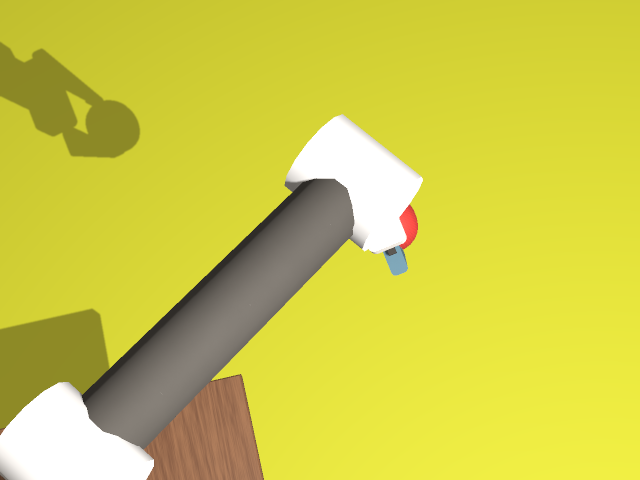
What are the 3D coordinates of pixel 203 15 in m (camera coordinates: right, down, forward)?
(-0.272, -0.524, 2.600)

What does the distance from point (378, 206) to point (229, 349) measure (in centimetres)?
16.3

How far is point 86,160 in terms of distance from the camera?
2500 millimetres

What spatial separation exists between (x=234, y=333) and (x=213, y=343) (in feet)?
0.063

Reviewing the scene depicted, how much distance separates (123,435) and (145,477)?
1.84 inches

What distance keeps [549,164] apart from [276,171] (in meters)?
0.612

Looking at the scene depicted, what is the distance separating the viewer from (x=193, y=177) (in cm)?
248.7

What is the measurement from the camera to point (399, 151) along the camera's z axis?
8.211 ft

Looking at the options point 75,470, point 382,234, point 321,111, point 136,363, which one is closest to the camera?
point 75,470

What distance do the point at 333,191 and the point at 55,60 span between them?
184.8 centimetres

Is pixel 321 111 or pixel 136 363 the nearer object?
pixel 136 363

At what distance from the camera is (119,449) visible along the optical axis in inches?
29.59

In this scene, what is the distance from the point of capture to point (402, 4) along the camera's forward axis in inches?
102.58

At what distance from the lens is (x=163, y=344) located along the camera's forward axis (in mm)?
792

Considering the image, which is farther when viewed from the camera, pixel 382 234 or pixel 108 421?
pixel 382 234

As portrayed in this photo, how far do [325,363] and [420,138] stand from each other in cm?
55.6

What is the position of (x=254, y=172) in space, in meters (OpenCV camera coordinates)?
(-0.147, -0.151, 2.490)

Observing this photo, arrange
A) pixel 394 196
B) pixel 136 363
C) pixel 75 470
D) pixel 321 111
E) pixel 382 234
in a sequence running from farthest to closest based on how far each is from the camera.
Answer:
pixel 321 111, pixel 382 234, pixel 394 196, pixel 136 363, pixel 75 470

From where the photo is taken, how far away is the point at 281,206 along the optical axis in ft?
2.855

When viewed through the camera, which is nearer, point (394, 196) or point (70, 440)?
point (70, 440)

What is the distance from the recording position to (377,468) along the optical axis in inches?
90.82

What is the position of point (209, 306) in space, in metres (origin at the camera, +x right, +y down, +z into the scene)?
(-0.080, 0.048, 0.810)

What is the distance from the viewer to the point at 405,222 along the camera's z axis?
1.162m
